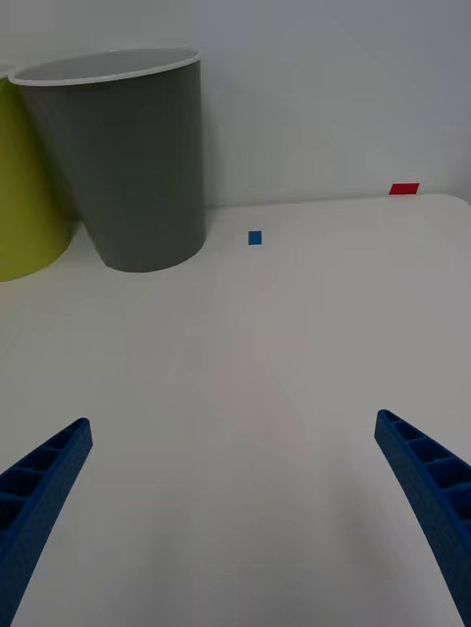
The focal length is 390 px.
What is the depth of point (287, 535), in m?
0.256
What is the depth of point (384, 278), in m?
0.458
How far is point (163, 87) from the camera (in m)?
0.365
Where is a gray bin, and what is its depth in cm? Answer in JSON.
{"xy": [128, 162], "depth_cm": 39.9}
